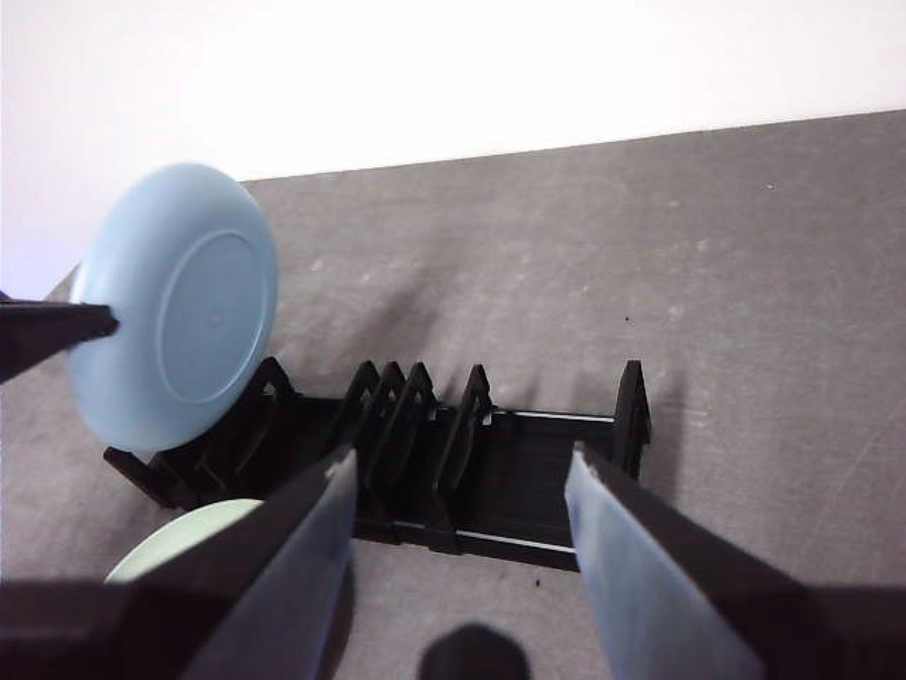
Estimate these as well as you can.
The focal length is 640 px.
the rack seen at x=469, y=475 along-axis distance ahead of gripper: 29 centimetres
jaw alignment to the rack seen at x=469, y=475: right by 0 centimetres and down by 19 centimetres
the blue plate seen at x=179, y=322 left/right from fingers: left by 18 centimetres
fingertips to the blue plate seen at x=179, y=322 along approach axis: 26 centimetres
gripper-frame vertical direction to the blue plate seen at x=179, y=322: down
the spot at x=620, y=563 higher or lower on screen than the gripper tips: lower
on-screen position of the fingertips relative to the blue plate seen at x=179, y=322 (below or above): below
